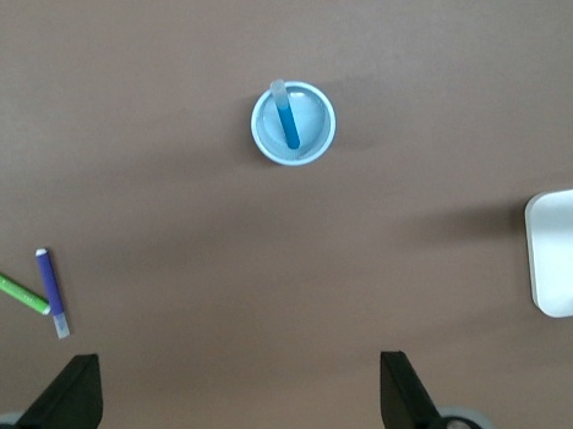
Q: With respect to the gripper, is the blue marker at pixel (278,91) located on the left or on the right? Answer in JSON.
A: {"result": "right"}
